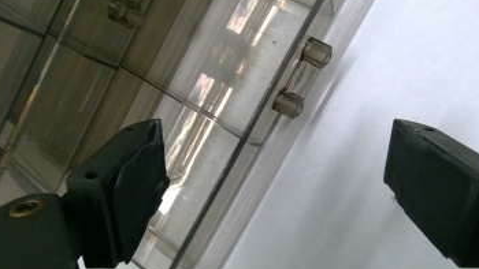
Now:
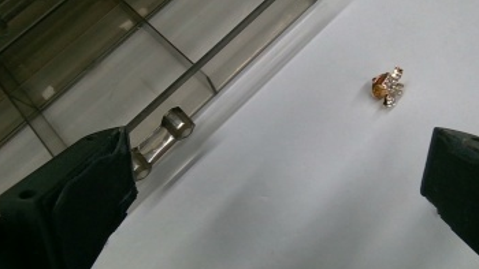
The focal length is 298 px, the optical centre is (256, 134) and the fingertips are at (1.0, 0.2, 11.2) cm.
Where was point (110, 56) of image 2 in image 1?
[206, 16]
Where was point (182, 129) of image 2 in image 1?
[325, 56]
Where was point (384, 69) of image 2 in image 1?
out of view
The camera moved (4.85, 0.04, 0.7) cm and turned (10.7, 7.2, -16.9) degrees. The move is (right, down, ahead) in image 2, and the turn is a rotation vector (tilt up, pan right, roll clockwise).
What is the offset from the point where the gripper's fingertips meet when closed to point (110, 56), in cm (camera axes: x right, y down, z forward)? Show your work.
Same point in image 1: (206, 16)
Lens distortion: small
Corrected for the turn = (206, 16) rotated by (-10.7, -7.2, 16.9) degrees = (199, 60)
Shift in x = 199 − 110 = 89 px
Pixels from centre = 199 − 256 = -57 px
Depth = (focal length × move right − pixels from centre × move ahead) / shift = (298 × 4.85 − (-57) × 0.7) / 89 = (1445.3 − (-39.9)) / 89 = 1485.2 / 89 = 16.7 cm
Right of the camera = (x − centre x) × depth / focal length = (110 − 256) × 16.7 / 298 = -8.2 cm
Down from the camera = (y − centre y) × depth / focal length = (56 − 134) × 16.7 / 298 = -4.4 cm
Offset = (right, down, depth) − fingertips = (-8.2, -4.4, 16.7) − (1.0, 0.2, 11.2) = (-9.2, -4.6, 5.5) cm
Would closing now pinch that exact spot? no
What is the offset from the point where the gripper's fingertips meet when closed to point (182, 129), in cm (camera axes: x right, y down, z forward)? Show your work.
Same point in image 1: (325, 56)
Lens distortion: small
Corrected for the turn = (325, 56) rotated by (-10.7, -7.2, 16.9) degrees = (296, 130)
Shift in x = 296 − 182 = 114 px
Pixels from centre = 296 − 256 = 40 px
Depth = (focal length × move right − pixels from centre × move ahead) / shift = (298 × 4.85 − 40 × 0.7) / 114 = (1445.3 − 28) / 114 = 1417.3 / 114 = 12.4 cm
Right of the camera = (x − centre x) × depth / focal length = (182 − 256) × 12.4 / 298 = -3.1 cm
Down from the camera = (y − centre y) × depth / focal length = (129 − 134) × 12.4 / 298 = -0.2 cm
Offset = (right, down, depth) − fingertips = (-3.1, -0.2, 12.4) − (1.0, 0.2, 11.2) = (-4.1, -0.4, 1.2) cm
Would closing now pinch that exact spot? maybe
